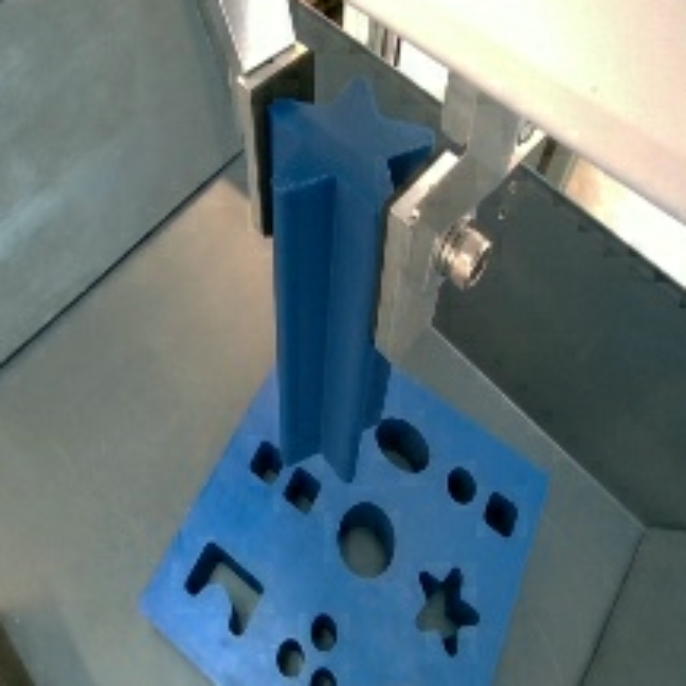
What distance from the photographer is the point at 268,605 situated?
0.345 m

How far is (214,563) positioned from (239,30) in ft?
1.100

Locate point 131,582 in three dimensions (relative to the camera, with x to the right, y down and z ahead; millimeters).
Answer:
(-173, 147, 391)

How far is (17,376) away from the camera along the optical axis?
0.458m

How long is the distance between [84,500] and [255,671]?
199mm

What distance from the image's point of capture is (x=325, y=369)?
5.93 inches

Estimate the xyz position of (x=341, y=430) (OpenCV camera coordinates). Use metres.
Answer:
(-0.001, 0.021, 0.158)

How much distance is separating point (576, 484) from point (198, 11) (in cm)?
54.2

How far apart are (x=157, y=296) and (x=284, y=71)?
41.4cm

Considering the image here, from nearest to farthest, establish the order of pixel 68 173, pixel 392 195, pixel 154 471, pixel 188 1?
1. pixel 392 195
2. pixel 154 471
3. pixel 68 173
4. pixel 188 1

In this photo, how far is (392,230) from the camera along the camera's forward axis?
0.358 feet

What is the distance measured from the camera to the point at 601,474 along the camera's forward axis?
1.477 feet

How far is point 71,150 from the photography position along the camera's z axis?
19.19 inches

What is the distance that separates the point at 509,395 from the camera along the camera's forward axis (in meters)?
0.483

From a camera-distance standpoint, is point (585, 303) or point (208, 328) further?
point (208, 328)

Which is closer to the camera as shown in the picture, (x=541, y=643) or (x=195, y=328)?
(x=541, y=643)

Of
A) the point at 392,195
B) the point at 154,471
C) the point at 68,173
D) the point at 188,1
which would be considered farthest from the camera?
the point at 188,1

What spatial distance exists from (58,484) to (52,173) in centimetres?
23.2

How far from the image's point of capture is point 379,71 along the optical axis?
1.456 ft

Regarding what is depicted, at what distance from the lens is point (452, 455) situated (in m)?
0.401

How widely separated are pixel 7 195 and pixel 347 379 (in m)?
0.464

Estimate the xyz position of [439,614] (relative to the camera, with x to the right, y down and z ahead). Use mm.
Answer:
(77, 162, 394)

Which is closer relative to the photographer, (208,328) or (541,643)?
(541,643)
